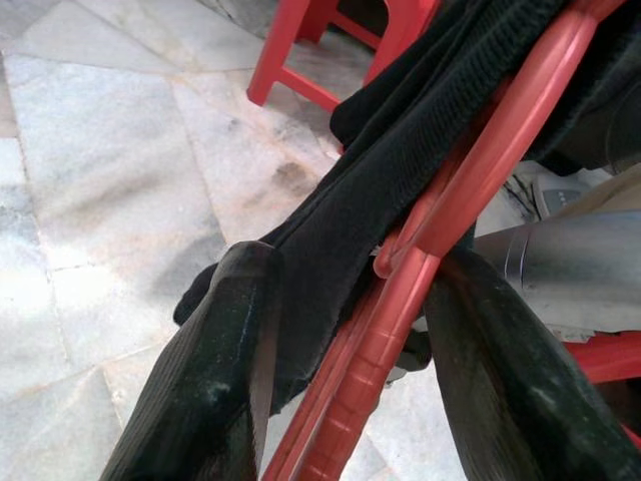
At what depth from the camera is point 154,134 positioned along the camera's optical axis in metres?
0.890

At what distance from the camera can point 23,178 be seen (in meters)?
0.775

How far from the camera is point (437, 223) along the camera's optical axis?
81 mm

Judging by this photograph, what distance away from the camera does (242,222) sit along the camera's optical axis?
0.856 metres

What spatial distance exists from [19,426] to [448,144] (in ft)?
2.548

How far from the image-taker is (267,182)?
913 millimetres

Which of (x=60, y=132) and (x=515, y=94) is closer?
(x=515, y=94)

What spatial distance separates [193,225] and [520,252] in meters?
0.651

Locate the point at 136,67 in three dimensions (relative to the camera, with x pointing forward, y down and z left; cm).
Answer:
(95.2, -40.2, 43.2)

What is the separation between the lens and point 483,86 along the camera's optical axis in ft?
0.251

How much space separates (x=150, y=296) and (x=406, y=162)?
74.1 centimetres

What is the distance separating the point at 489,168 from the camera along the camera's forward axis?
0.241ft

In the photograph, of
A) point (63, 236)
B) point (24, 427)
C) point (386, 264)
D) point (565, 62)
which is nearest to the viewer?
point (565, 62)

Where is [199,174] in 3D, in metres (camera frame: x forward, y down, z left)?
(0.877, -0.139, 0.261)

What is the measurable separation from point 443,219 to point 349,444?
1.95 inches

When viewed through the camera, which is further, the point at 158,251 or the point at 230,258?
the point at 158,251

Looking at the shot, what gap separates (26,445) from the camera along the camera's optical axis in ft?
1.991

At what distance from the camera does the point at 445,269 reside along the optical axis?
0.079m

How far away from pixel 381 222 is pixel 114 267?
0.763 metres

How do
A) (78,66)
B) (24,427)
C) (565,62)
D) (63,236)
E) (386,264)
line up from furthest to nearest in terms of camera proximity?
1. (78,66)
2. (63,236)
3. (24,427)
4. (386,264)
5. (565,62)

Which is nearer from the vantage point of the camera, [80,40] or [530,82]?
[530,82]

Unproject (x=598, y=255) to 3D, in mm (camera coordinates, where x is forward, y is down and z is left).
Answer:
(279, 11, -191)

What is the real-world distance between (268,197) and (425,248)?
0.830 metres
